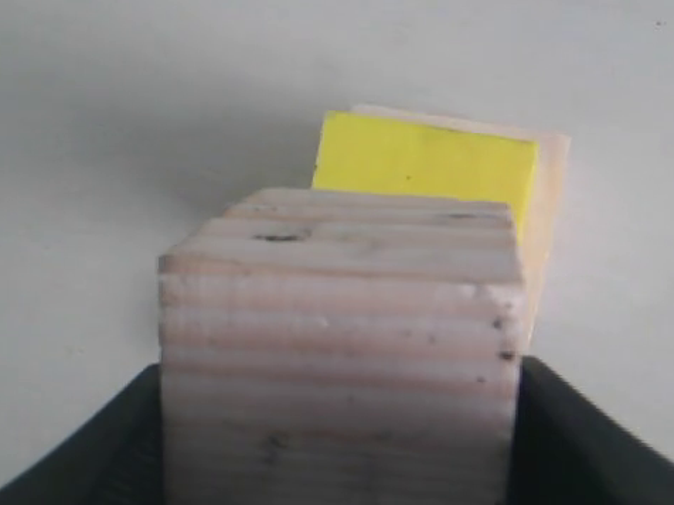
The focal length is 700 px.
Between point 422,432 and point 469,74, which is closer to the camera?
point 422,432

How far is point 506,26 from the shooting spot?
1.041 feet

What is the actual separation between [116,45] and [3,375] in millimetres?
200

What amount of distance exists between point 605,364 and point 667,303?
0.038m

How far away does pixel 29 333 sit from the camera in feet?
1.315

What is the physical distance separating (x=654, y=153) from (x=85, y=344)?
0.306 m

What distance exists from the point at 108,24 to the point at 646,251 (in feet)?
0.961

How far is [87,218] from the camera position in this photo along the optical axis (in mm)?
385

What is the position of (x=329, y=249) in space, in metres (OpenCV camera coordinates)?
(-0.001, 0.000, 0.098)

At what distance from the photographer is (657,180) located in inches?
12.01

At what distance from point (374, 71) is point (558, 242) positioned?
118mm

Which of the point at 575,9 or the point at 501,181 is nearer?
the point at 501,181

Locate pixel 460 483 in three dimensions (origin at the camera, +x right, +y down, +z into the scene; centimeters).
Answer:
(1.6, 3.0, 9.4)

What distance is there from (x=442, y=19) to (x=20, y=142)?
9.57 inches

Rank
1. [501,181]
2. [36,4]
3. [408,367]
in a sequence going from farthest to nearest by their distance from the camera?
[36,4], [501,181], [408,367]

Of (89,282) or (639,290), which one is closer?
(639,290)

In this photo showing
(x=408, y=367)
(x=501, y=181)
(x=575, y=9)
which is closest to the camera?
(x=408, y=367)

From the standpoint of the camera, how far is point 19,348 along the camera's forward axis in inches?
15.89

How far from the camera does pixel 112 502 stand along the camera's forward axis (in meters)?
0.087

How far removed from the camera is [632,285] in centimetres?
31.1

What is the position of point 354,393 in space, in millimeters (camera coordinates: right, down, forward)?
(2, 19, 93)

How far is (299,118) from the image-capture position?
0.347m

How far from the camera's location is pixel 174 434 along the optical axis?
3.98 inches
